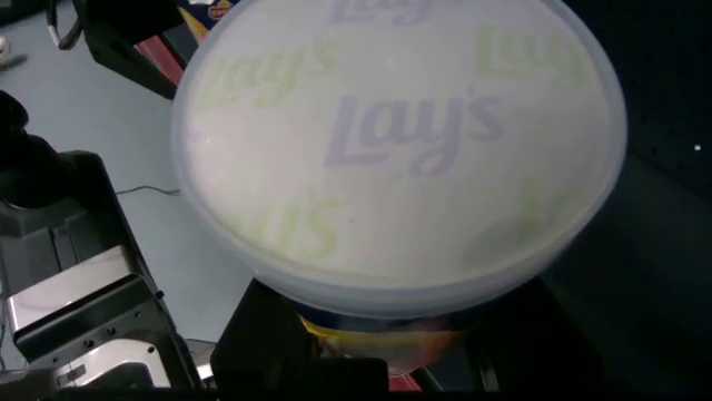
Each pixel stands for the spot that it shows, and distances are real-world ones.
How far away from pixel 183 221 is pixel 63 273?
37.22 inches

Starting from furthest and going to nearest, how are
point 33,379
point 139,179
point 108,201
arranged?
point 139,179 > point 108,201 > point 33,379

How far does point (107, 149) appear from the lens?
59.82 inches

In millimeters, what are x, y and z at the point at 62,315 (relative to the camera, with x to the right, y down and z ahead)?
(-364, 141, 452)

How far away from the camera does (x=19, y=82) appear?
1.761 metres

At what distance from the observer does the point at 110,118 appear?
1.596m

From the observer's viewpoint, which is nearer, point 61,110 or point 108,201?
point 108,201

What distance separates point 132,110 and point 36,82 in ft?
1.958

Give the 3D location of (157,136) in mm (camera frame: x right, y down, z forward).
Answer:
(-830, -275, 1526)

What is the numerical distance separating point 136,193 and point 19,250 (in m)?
1.043

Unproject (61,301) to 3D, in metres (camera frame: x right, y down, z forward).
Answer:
(-0.369, 0.125, 0.456)

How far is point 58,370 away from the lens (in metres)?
0.433

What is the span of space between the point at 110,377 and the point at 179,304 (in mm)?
887

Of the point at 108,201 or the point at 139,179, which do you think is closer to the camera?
the point at 108,201

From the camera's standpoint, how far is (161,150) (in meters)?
1.502

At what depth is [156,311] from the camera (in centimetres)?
48.1

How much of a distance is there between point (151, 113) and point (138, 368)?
4.751ft

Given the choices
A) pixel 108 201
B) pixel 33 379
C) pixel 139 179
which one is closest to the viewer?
pixel 33 379

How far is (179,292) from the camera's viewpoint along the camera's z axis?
4.125 feet

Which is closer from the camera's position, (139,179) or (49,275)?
(49,275)

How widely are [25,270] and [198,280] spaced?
82.8 cm

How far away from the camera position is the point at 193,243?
52.58 inches

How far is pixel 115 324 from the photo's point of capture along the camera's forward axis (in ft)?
1.527
